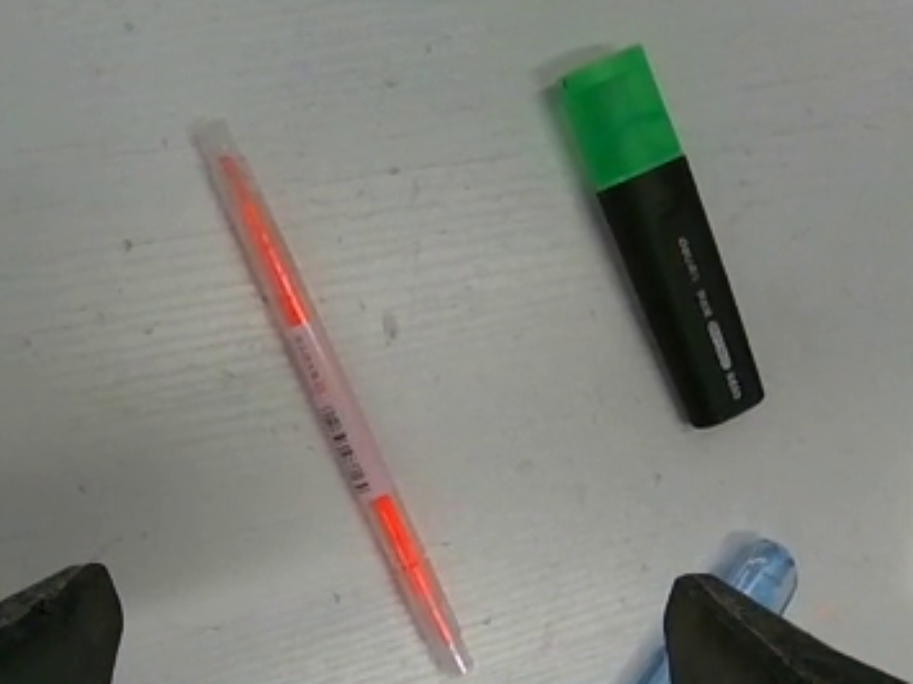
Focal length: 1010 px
Looking at the picture, what's the actual width of the green cap at pixel (615, 111)? Roughly is fine. Reply in plain English.
=> Just about 1 in.
What is the depth value of the green cap at pixel (615, 111)? Roughly is fine. Reply in plain English.
=> 11 in from the camera.
